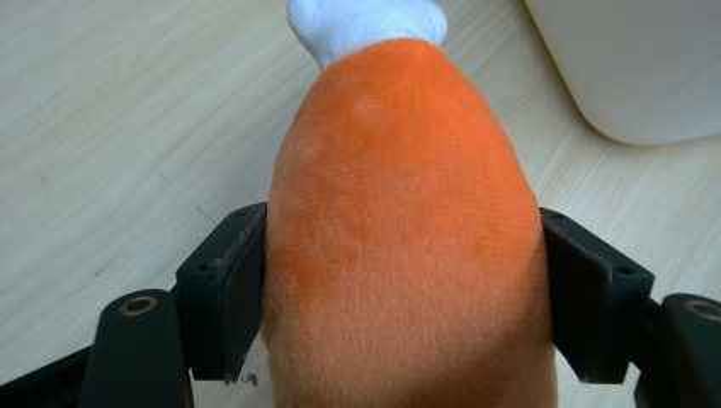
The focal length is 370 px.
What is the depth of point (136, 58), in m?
0.189
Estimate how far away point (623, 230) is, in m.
0.181
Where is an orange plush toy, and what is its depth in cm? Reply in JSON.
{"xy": [407, 313], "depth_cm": 6.4}
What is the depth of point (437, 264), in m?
0.066
